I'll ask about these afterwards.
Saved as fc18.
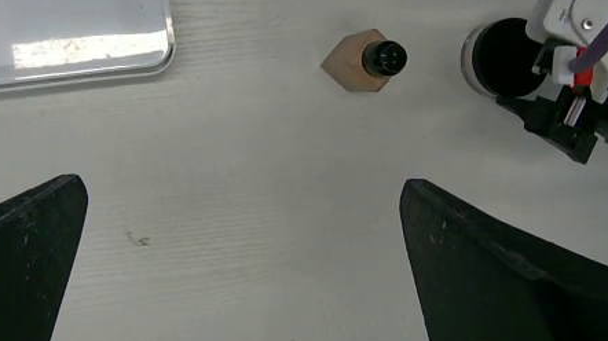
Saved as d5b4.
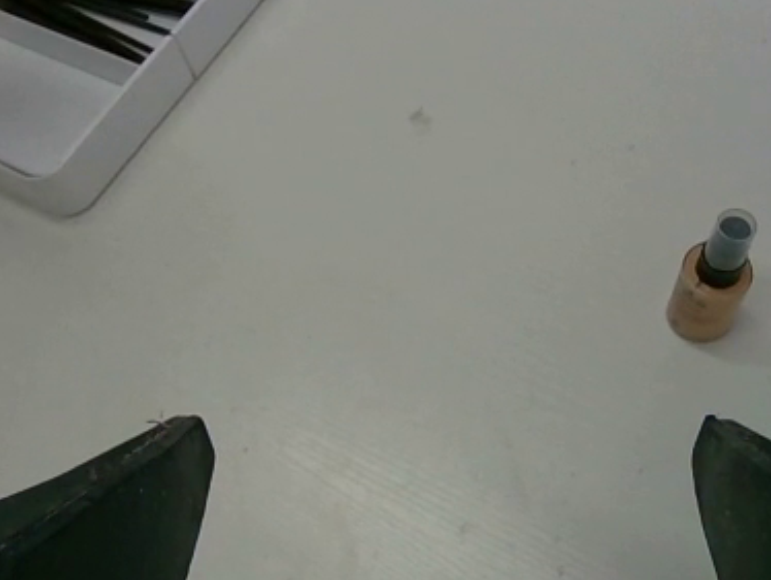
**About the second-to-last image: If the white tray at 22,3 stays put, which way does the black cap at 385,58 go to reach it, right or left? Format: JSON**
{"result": "left"}

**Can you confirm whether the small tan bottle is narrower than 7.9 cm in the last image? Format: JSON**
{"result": true}

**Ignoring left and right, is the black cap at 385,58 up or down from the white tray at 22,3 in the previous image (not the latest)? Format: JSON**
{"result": "down"}

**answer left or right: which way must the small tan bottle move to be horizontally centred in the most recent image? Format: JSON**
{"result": "left"}

